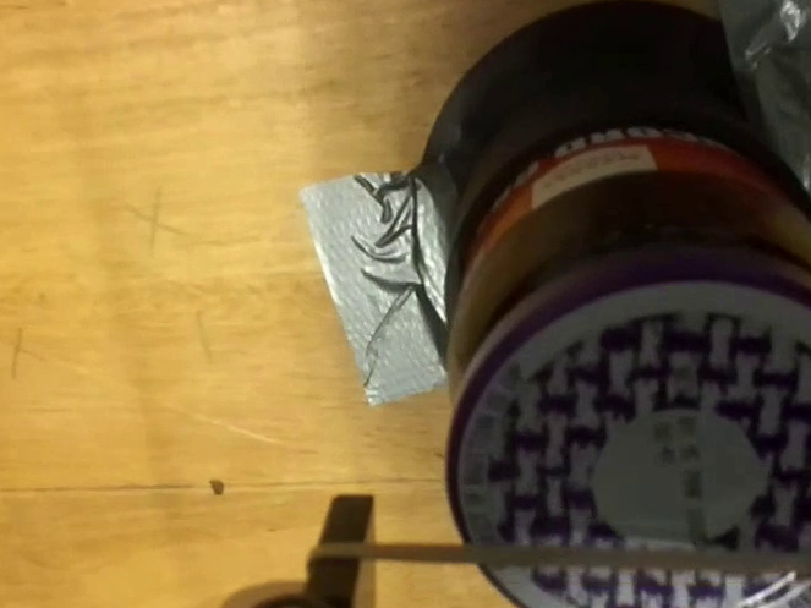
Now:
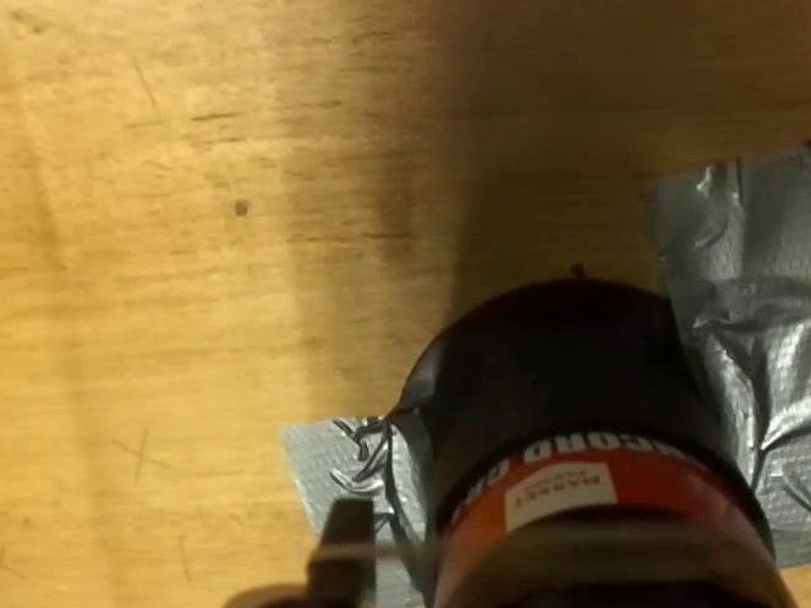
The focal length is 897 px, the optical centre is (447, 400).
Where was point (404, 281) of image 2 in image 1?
[426, 9]
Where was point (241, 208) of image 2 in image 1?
out of view
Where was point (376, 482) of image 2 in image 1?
[401, 247]
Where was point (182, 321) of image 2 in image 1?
[192, 64]
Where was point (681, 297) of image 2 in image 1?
[735, 19]
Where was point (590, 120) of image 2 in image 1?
out of view
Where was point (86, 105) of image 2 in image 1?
out of view
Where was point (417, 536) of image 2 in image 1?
[445, 304]
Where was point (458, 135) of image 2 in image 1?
out of view
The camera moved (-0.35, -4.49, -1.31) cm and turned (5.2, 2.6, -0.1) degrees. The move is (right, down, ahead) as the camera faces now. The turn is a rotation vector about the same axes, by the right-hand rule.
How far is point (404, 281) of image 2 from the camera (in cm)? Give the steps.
In image 1: (426, 9)
Lens distortion: small
With the camera's turn undone = (426, 9) rotated by (-5.2, -2.6, 0.1) degrees = (387, 102)
Disparity in y = 102 - 281 = -179 px
Pixels from centre = 102 - 400 = -298 px
Depth = (focal length * move down - pixels from centre * move ahead) / disparity = (897 * (-4.49) - (-298) * (-1.31)) / (-179) = (-4027.53 - 390.38) / (-179) = -4417.91 / (-179) = 24.7 cm
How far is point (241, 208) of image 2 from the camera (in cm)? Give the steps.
In image 1: out of view, so can't triangulate
Depth by eye ≈ 24.1 cm
